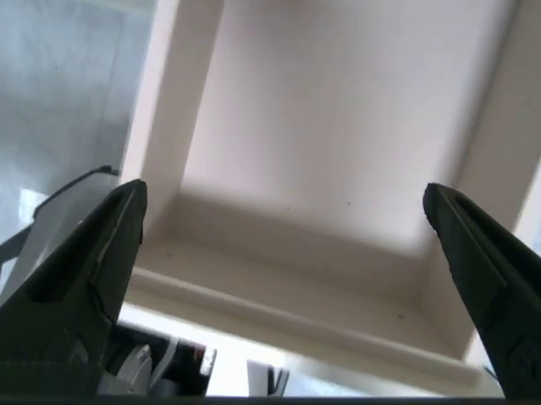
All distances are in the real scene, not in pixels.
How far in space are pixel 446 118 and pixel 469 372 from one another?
27.8cm

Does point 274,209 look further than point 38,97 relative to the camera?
No

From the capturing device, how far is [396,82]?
0.442 meters

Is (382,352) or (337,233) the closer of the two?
(382,352)

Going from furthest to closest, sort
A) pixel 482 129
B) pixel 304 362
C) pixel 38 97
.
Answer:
pixel 38 97 → pixel 482 129 → pixel 304 362

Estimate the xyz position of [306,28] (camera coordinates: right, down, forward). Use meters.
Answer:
(0.042, -0.209, 0.441)

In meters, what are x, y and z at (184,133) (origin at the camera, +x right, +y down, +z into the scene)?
(-0.099, -0.079, 0.419)

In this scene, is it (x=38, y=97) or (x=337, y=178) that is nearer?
(x=337, y=178)

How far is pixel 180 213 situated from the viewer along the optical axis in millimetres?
469

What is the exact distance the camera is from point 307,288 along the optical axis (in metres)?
0.426

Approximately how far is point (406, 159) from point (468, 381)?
24.3cm

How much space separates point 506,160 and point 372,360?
0.230m

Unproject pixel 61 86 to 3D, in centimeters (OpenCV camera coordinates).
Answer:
(-51.1, -28.5, 88.2)

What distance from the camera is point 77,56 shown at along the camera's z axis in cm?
87.3

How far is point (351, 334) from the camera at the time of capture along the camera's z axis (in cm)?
34.0

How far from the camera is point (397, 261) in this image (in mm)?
460

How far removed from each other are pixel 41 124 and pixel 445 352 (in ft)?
3.160

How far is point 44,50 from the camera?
0.875 m

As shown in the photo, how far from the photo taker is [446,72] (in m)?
0.440

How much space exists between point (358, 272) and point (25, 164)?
0.870 metres

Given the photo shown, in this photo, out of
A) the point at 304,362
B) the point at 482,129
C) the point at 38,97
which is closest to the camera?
the point at 304,362

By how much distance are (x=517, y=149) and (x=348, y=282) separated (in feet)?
0.763

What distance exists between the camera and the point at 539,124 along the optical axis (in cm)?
32.9
